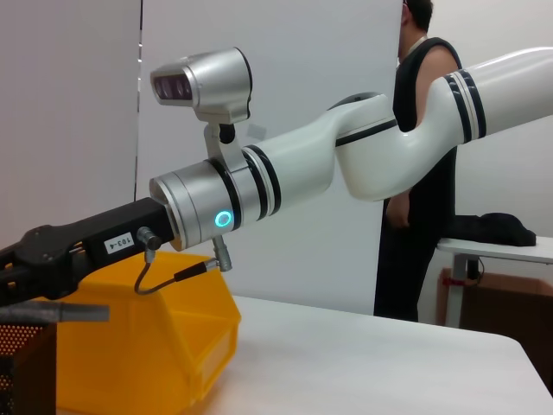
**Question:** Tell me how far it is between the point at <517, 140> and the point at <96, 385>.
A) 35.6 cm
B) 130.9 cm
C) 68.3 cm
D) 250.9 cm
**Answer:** D) 250.9 cm

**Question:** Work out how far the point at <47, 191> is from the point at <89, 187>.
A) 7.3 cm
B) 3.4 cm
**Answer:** A) 7.3 cm

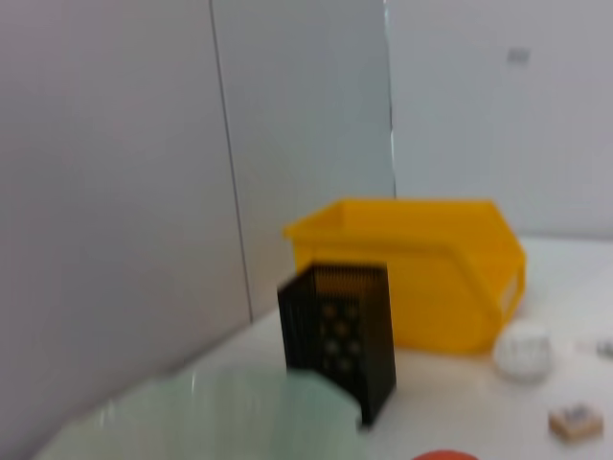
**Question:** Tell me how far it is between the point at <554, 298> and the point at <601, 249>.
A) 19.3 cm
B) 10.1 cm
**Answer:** A) 19.3 cm

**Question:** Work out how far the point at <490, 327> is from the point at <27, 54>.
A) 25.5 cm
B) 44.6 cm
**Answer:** B) 44.6 cm

